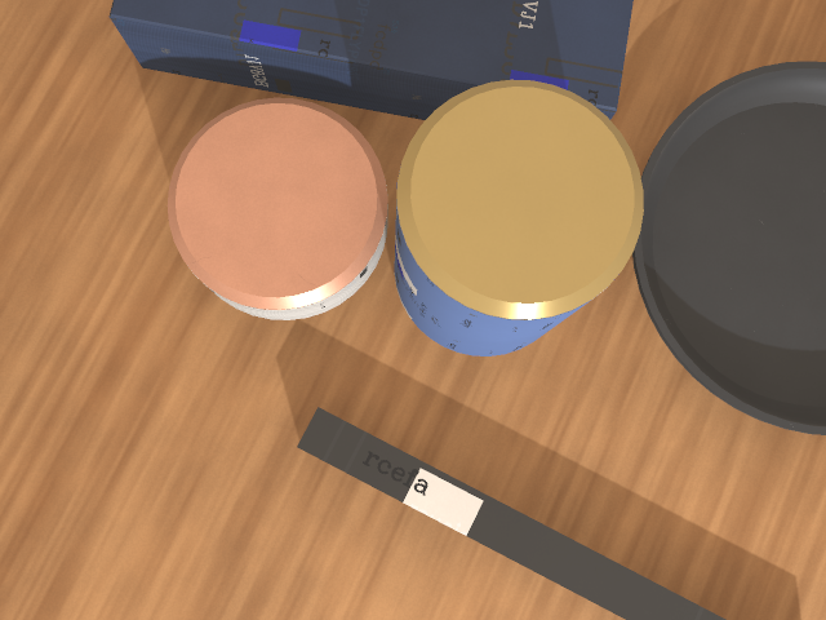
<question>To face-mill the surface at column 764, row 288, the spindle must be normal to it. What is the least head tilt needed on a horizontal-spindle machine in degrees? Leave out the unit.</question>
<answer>90</answer>
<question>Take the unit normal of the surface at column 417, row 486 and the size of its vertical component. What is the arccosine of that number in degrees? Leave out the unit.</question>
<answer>0</answer>
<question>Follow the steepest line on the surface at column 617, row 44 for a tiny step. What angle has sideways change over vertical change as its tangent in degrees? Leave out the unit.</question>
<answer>89</answer>
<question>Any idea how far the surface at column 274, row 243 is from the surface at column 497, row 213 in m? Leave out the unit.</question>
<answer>0.107</answer>
